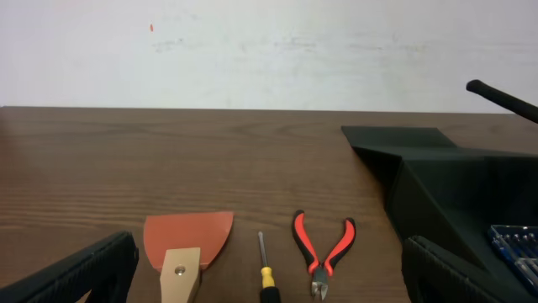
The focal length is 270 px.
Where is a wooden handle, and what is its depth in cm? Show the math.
Position in the image: (180, 272)
Opposite edges: (160, 275), (199, 275)
Apparent size = 199 - 160 = 39 px
True size ≈ 3.5 cm
Depth = focal length * true size / apparent size = 270 * 3.5 / 39 = 24.2 cm
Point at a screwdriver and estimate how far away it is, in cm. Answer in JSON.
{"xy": [267, 280], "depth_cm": 25.5}
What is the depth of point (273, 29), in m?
0.588
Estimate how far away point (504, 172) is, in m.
0.330
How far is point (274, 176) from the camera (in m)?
0.414
